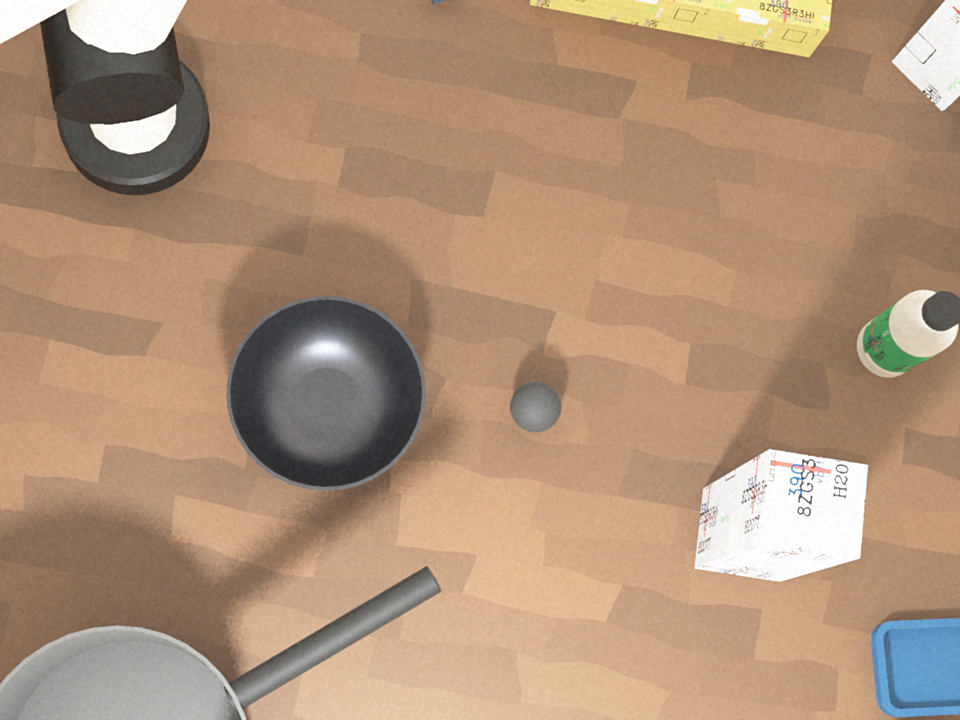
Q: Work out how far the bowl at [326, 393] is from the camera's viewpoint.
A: That's 1.32 m.
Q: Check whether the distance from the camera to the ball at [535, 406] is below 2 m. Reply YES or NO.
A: YES
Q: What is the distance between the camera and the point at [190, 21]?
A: About 1.39 m from the camera.
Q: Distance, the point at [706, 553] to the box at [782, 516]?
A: The distance is about 0.17 m.
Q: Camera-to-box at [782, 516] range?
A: Around 1.13 m.
